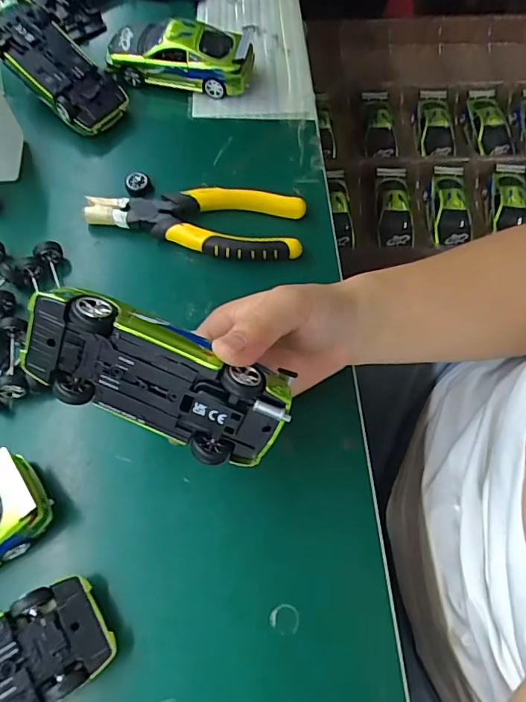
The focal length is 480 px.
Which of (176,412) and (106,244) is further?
(106,244)

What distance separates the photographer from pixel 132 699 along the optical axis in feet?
0.847

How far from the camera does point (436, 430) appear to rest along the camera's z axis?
1.289 feet

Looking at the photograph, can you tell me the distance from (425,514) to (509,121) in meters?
0.616

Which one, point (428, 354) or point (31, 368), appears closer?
point (31, 368)

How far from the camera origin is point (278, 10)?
0.470 meters

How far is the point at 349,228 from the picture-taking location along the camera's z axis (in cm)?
63.9

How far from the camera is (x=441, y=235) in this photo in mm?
631

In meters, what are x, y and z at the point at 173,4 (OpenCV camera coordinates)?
(-0.086, -0.333, 0.465)

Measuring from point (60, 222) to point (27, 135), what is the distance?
0.095 meters

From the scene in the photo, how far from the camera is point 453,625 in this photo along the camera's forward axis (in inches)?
12.94

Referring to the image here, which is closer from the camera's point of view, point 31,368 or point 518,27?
point 31,368

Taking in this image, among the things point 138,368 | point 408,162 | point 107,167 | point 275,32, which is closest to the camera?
point 138,368

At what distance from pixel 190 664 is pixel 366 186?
1.894ft

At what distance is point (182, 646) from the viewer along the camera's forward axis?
270 millimetres

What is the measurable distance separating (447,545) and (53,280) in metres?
0.345

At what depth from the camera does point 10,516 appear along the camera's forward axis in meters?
0.261

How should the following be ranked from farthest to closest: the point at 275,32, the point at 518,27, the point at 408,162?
the point at 518,27 > the point at 408,162 > the point at 275,32

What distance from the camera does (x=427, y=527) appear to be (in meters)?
0.357

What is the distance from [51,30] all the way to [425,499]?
1.573 ft

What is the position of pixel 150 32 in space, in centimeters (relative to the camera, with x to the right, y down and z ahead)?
(-9.9, -28.2, 42.9)

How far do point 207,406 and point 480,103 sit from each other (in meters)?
0.707

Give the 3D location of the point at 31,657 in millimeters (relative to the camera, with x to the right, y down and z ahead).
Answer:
(-116, 154, 243)
